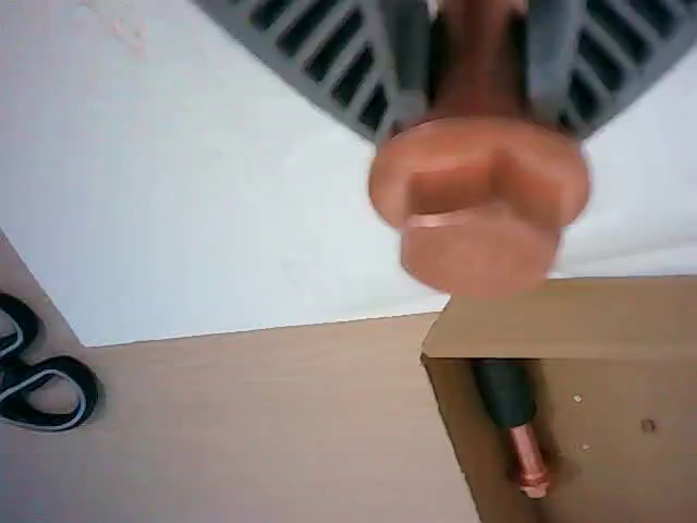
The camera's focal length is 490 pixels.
The point at (254, 373) is at a depth of 30 cm.
The point at (267, 401) sits 31 cm from the camera.
The segment joining the point at (267, 401) and the point at (405, 486) has a length of 10 cm.
In camera coordinates, the point at (227, 423) has a depth of 31 cm.
From the look of it, the point at (398, 485) is 31 cm from the camera.
The distance between the lens and the point at (440, 495) is 31 cm.
A string stretched from the point at (254, 373) to the point at (332, 469) would measure 8 cm.
Relative to the camera, the point at (405, 486) sits at a depth of 31 cm.
